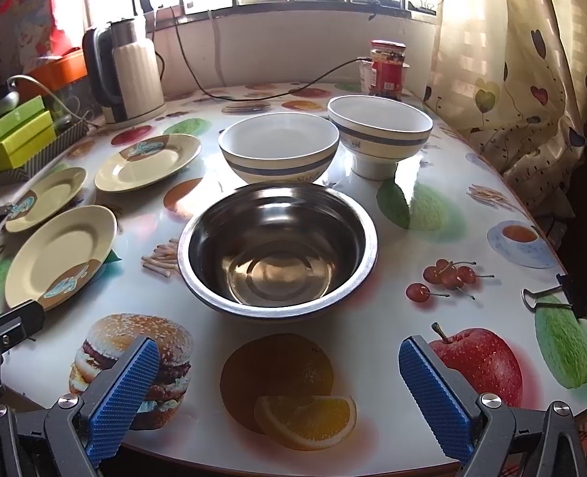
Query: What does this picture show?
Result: It shows a robot gripper in front of a table set with bowls, plates, a kettle and a jar.
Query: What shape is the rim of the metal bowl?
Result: Round
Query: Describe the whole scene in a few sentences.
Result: A shiny metal bowl sits on a table whose surface is printed with food pictures such as a burger, an apple and orange slices. Behind it are white bowls with dark bands and a red jar, with cream plates and an electric kettle to the left. Dark gripper fingers with blue pads reach in from the bottom, and a patterned curtain hangs at the right.
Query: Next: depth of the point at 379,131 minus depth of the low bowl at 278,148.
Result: -1.9 in
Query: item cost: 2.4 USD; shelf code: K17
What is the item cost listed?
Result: The item cost is 2.4 USD.
